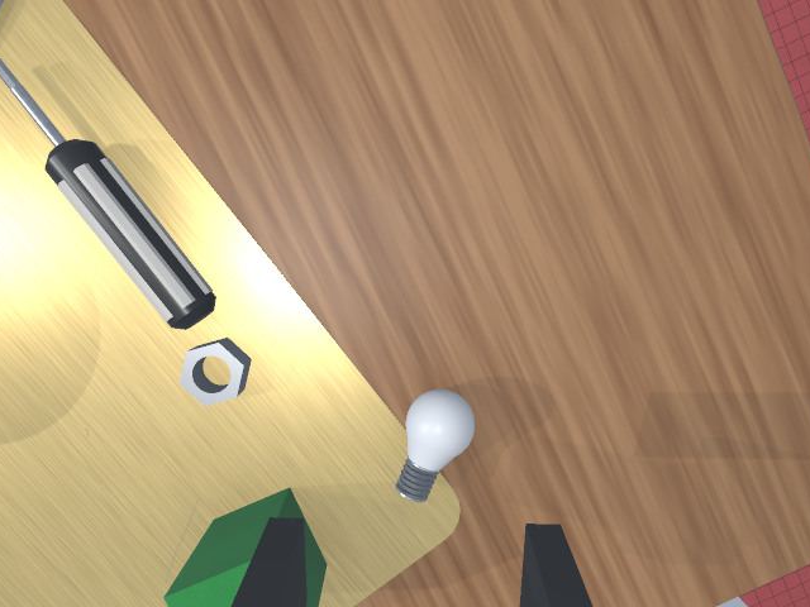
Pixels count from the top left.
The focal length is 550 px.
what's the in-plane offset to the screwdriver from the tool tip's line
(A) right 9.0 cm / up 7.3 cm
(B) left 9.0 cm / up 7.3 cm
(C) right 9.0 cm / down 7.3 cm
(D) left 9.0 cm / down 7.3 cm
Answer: B
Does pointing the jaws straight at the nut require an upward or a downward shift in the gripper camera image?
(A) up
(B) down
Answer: A
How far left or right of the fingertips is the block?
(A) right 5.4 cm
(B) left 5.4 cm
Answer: B
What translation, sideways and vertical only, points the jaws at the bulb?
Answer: Right 0.6 cm / up 0.5 cm.
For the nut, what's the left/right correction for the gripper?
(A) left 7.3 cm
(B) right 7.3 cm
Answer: A
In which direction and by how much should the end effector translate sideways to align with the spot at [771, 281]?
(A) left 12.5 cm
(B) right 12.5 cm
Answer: B
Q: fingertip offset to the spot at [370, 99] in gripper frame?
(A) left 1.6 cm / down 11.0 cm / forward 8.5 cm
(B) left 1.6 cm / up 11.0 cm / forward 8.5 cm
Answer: B
